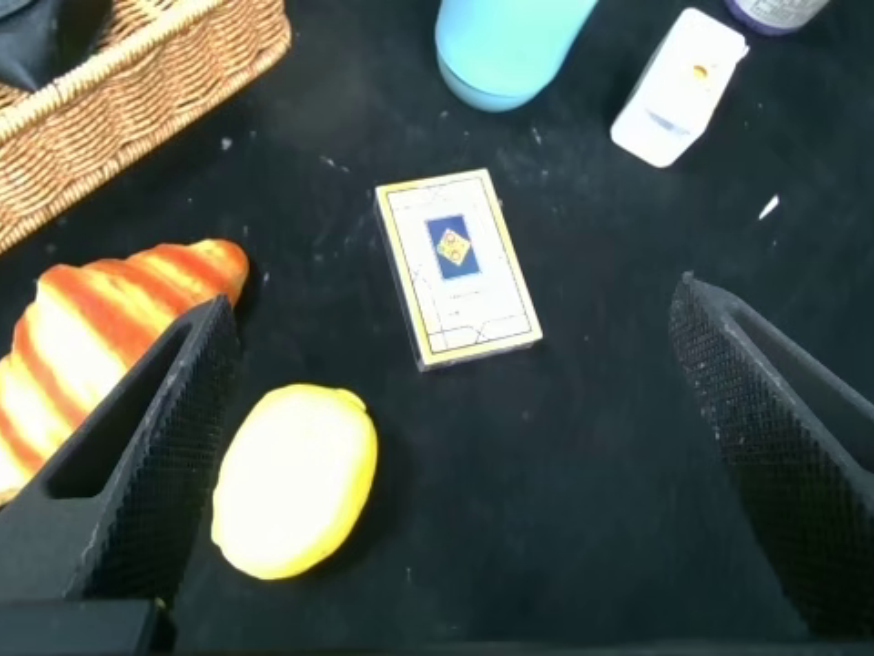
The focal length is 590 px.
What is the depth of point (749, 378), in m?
0.095
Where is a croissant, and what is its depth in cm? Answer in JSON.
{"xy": [108, 303], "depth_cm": 23.7}
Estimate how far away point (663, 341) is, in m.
0.317
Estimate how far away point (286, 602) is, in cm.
25.3
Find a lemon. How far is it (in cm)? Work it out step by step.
Position in the image: (297, 471)
Opposite edges: (247, 573), (339, 391)
Size in pixels = sqrt((339 - 247)**2 + (573 - 391)**2) = 204 px
True size ~ 7.6 cm
Depth = focal length * true size / size in pixels = 590 * 7.6 / 204 = 22.0 cm
